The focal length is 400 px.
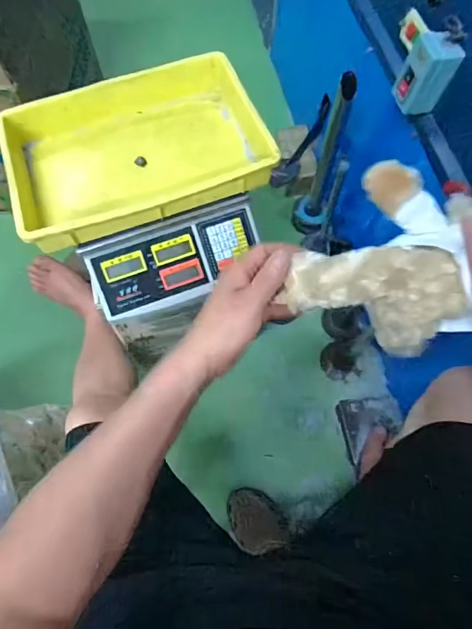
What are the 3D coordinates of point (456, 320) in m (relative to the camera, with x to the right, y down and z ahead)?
(0.218, 0.005, 0.408)

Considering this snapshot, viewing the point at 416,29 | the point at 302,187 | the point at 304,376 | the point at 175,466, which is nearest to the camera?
the point at 416,29

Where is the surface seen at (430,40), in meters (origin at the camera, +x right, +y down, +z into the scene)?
(0.285, -0.404, 0.587)

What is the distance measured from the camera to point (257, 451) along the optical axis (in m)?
0.946

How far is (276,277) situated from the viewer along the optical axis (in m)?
0.365

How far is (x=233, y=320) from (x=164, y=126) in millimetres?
417

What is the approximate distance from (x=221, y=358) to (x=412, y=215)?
23.7cm

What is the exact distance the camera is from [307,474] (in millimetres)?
929

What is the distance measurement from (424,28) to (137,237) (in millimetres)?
564

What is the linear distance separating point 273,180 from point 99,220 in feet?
2.416

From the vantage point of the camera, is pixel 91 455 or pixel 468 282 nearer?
pixel 91 455

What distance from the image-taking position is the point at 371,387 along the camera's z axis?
0.978m

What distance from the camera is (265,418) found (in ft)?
3.187

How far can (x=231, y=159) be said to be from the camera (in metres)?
0.608

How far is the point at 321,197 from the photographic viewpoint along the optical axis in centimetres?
102.6

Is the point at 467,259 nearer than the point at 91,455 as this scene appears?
No

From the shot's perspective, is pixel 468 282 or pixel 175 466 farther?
pixel 175 466

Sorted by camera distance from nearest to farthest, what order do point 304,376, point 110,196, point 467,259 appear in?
point 467,259
point 110,196
point 304,376

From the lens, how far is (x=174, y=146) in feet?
2.009

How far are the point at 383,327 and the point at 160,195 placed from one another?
1.128 feet

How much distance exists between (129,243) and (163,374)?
0.294 metres

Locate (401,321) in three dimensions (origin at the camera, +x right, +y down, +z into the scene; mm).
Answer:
(165, 6, 411)

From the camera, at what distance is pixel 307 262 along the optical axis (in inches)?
14.66
